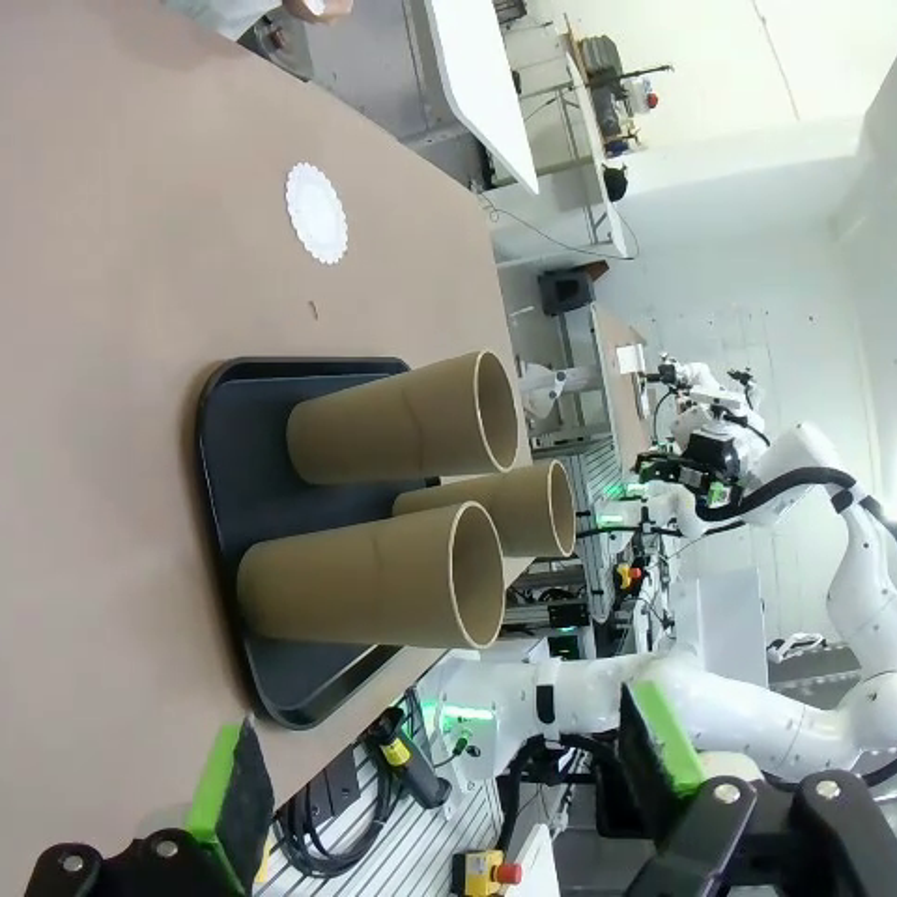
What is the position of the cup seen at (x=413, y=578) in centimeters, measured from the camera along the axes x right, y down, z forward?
(-1.9, 6.2, 36.2)

